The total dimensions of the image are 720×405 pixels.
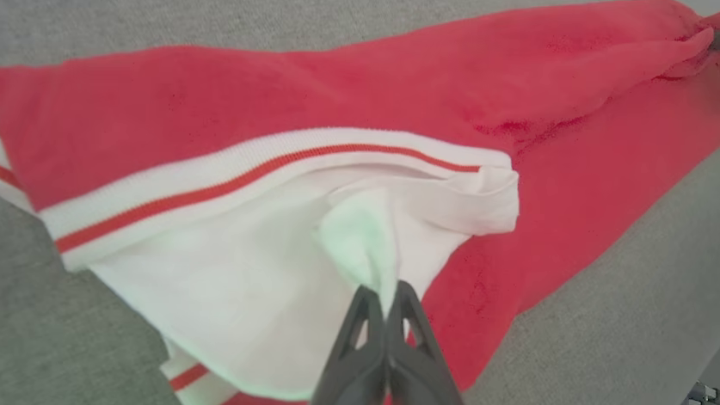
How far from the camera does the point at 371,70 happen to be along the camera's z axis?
204 mm

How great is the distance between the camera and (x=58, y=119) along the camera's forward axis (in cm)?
14.4

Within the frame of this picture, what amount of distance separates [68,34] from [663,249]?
1.103 feet

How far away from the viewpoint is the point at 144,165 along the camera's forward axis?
144 mm

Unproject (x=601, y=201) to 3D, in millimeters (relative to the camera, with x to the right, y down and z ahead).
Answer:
(141, -1, 237)

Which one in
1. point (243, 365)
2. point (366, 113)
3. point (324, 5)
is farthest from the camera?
point (324, 5)

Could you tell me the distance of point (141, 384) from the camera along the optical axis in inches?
5.45

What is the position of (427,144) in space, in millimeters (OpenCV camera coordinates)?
(29, -25, 181)

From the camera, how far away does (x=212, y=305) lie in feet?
0.454

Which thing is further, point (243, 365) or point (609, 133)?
point (609, 133)

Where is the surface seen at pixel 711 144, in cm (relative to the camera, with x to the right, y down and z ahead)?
(27.7, -4.7, 30.9)

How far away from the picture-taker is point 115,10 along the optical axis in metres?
0.200

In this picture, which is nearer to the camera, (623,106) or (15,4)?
(15,4)

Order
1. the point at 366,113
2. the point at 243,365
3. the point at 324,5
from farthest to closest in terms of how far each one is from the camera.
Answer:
1. the point at 324,5
2. the point at 366,113
3. the point at 243,365

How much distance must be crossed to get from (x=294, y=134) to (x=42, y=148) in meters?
0.081

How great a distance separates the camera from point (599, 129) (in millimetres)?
255

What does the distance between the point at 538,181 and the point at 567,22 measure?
11.2 centimetres

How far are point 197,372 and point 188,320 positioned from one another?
19mm

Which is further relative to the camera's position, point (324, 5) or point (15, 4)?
point (324, 5)

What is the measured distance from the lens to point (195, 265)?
0.141m

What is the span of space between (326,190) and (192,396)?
0.270 ft

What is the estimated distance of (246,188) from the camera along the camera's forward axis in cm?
15.0

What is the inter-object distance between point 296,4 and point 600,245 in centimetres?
21.4
